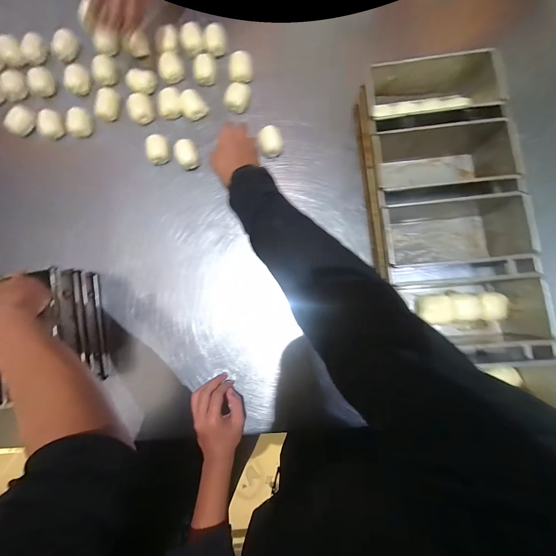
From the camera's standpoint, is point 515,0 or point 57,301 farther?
point 515,0

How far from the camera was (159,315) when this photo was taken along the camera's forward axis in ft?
1.603

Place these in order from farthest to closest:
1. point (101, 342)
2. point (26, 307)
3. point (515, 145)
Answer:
point (101, 342)
point (515, 145)
point (26, 307)

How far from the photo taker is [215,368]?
467 millimetres

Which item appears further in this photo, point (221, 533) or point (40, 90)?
point (40, 90)

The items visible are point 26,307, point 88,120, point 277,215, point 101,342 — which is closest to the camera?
point 277,215

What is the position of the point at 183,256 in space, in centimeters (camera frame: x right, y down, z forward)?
(-18.8, -4.2, 49.9)

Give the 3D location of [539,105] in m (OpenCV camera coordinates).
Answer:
(0.549, -0.362, 0.528)

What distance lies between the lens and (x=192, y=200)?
52.3 centimetres

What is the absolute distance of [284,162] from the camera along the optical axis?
499 mm

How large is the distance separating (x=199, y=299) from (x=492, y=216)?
55.4 centimetres

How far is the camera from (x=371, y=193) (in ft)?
1.408

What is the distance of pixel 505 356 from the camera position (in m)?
0.412

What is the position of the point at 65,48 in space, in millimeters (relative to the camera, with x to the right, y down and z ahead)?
(-445, -479, 526)

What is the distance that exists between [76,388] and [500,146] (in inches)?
27.64

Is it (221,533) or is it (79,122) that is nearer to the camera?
(221,533)

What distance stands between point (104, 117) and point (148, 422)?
2.011 ft

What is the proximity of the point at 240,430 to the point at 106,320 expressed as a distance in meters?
0.337

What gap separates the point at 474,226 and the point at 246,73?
1.742 ft

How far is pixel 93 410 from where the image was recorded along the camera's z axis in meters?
0.301

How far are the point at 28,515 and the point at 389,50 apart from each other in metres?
1.133

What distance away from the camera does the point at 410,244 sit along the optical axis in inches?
18.38

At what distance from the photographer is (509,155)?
0.395 meters
